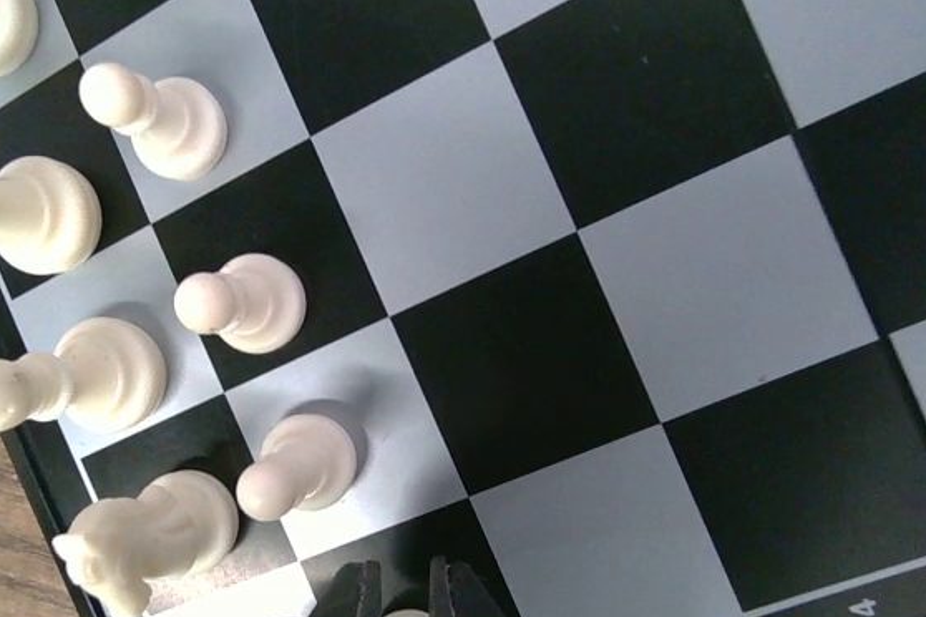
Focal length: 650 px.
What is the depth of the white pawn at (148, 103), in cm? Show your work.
Physical size ~ 2.2 cm
Edge pixels: (104, 63), (215, 163)
Size in pixels = sqrt((215 - 104)**2 + (163 - 63)**2) = 149 px
Distance from the camera = focal length * physical size / size in pixels = 650 * 2.2 / 149 = 9.6 cm
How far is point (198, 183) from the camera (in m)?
0.108
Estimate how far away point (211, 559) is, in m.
0.107
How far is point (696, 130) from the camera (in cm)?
9.3
